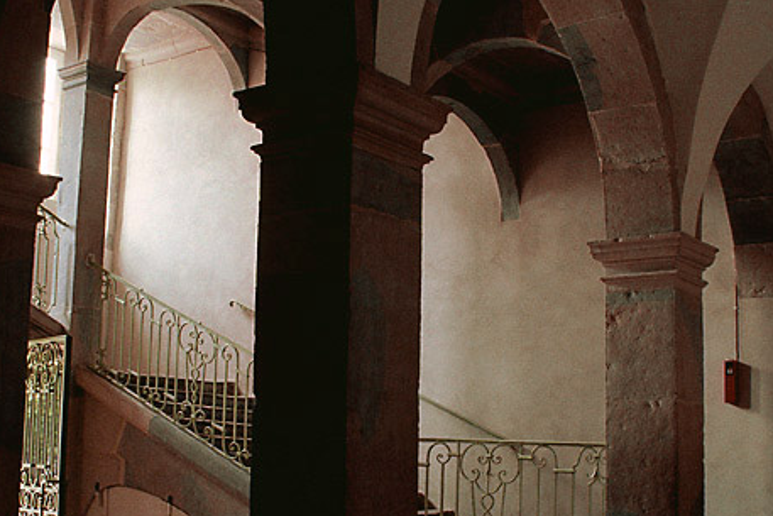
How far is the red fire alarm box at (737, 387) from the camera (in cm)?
818.0
